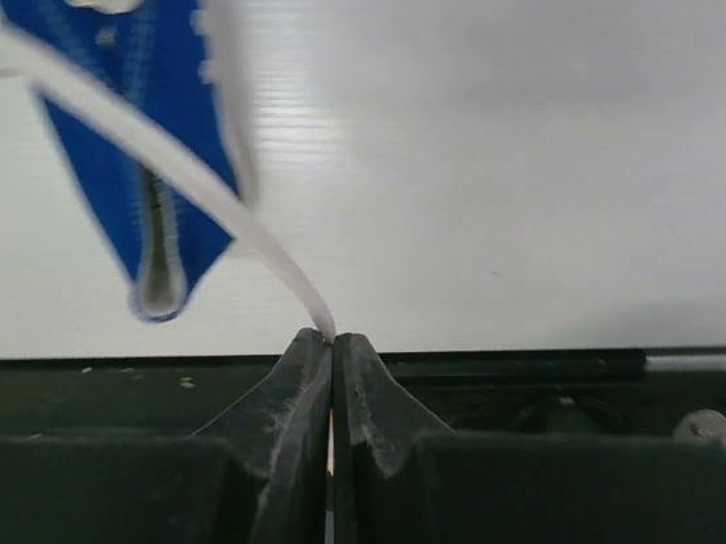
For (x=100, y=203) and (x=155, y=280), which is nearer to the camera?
(x=100, y=203)

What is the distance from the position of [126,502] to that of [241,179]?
246 millimetres

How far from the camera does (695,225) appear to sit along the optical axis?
0.278m

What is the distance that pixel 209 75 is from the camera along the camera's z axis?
0.791 ft

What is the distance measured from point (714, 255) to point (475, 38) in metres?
0.164

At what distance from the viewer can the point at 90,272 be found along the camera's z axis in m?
0.294

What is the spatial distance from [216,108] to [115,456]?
0.236m

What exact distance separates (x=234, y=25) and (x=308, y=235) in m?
0.102

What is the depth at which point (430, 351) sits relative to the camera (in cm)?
32.0

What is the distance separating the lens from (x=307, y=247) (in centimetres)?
28.5

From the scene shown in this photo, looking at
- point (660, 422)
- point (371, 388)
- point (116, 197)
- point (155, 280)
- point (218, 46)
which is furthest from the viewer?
point (660, 422)

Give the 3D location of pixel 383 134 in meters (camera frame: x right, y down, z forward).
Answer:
(0.009, -0.062, 0.255)

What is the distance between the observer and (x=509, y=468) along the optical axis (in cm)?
3.3

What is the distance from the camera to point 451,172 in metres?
0.265

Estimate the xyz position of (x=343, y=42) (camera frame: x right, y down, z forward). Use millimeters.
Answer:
(-8, -96, 235)

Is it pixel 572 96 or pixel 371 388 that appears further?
pixel 572 96

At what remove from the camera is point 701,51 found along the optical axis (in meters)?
0.237

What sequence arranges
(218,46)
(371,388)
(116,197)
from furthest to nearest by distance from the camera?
(116,197) → (218,46) → (371,388)

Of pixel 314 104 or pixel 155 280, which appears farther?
pixel 155 280

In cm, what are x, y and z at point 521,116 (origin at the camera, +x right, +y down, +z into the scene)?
(6.9, -6.9, 25.1)

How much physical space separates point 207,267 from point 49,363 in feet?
0.411

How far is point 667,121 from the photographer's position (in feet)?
0.828

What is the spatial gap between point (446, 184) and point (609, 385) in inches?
5.98
